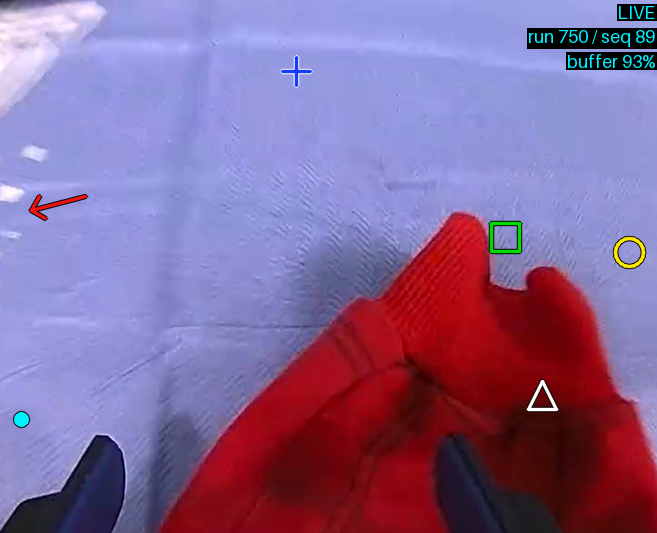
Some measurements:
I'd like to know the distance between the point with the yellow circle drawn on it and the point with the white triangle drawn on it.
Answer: Approx. 3.6 inches
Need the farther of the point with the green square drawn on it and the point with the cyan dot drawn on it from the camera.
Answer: The point with the green square drawn on it
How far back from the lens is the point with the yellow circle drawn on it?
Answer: Approx. 7.9 inches
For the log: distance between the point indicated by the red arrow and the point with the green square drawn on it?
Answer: Approx. 6.7 inches
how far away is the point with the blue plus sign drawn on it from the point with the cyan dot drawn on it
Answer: Approx. 6.6 inches
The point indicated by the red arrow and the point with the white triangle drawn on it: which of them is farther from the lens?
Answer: The point indicated by the red arrow
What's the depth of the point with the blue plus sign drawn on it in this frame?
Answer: Approx. 8.8 inches
